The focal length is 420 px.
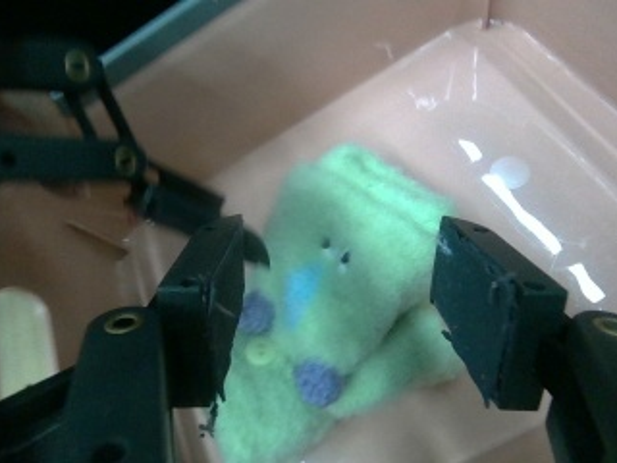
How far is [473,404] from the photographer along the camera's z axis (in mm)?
161

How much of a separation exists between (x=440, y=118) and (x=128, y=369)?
18.7 cm

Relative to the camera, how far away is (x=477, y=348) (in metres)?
0.08

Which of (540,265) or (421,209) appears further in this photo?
(540,265)

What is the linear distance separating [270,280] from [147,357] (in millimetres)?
96

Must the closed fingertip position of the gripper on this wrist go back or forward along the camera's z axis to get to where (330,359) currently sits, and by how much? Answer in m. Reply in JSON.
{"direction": "forward", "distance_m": 0.025}

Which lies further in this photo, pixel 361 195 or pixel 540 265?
pixel 540 265

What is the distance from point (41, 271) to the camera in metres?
0.18

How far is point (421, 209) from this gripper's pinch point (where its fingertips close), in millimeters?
42

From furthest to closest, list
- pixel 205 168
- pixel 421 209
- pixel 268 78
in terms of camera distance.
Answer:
pixel 205 168
pixel 268 78
pixel 421 209

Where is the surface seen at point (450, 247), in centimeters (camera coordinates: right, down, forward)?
(3.2, 0.4, 9.5)

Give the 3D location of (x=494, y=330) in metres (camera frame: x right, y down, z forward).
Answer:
(0.034, 0.018, 0.077)

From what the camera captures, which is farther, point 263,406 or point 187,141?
point 187,141

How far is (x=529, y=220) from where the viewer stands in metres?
0.18

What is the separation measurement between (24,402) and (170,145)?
158 millimetres

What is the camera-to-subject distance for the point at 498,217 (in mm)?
182

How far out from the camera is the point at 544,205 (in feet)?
0.58

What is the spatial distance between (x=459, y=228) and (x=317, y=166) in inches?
3.03

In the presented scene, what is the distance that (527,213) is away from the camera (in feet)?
0.59

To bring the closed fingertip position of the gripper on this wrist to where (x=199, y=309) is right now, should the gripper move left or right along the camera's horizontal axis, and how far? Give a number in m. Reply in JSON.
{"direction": "left", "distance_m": 0.024}

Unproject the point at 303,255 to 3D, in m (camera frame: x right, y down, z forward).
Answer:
(-0.002, 0.009, 0.151)

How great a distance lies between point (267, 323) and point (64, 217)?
0.401 feet

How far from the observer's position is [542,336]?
2.84 inches

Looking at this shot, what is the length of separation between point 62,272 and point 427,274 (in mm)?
165

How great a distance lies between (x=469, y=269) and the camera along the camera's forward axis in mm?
86

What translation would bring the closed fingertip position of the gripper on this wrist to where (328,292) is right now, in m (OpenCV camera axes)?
(0.001, 0.014, 0.031)

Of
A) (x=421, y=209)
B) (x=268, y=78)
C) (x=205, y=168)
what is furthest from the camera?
(x=205, y=168)
